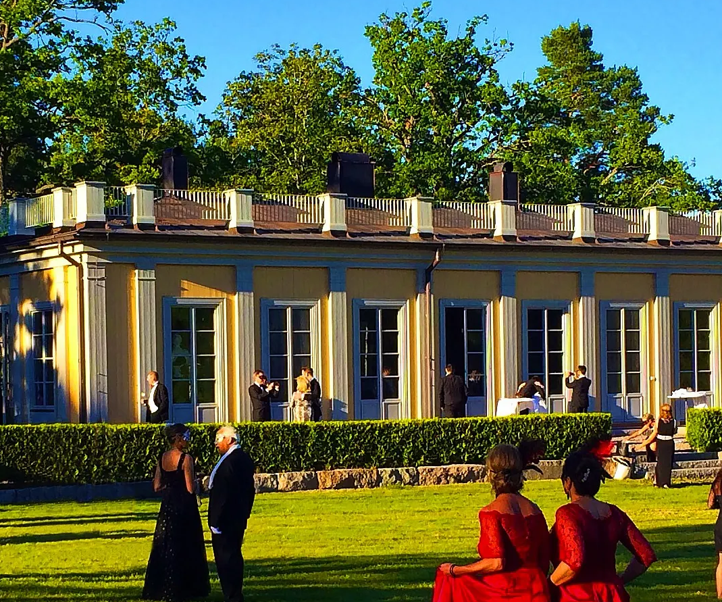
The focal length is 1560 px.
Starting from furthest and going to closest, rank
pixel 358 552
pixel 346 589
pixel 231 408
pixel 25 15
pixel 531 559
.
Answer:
pixel 25 15 > pixel 231 408 > pixel 358 552 > pixel 346 589 > pixel 531 559

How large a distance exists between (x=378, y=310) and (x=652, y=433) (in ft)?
28.7

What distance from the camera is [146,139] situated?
149ft

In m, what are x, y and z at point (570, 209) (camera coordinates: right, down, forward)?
(4.91, -2.14, 36.42)

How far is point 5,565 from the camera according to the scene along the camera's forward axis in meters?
15.7

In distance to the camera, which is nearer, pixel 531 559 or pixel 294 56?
pixel 531 559

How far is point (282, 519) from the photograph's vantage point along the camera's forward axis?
20606 mm

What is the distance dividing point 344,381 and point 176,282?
424cm

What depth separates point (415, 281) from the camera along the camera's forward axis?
112 ft

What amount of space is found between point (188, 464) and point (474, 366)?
22444mm

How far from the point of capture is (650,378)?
1436 inches

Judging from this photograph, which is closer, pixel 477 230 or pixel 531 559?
pixel 531 559

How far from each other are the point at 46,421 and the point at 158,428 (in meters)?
7.01

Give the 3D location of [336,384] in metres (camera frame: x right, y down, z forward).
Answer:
(-0.51, 1.75, 32.93)

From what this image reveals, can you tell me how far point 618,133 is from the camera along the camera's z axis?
7041cm

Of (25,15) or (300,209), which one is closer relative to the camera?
(300,209)

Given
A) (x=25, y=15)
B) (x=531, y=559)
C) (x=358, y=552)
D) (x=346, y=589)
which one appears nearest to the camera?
(x=531, y=559)

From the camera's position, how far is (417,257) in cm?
3394

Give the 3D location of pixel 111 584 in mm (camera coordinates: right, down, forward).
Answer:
(-2215, 2513, 13939)

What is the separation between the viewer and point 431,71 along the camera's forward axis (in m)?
55.0

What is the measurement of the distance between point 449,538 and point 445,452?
994 cm

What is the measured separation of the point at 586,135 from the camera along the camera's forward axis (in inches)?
2206

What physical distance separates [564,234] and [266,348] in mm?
7985
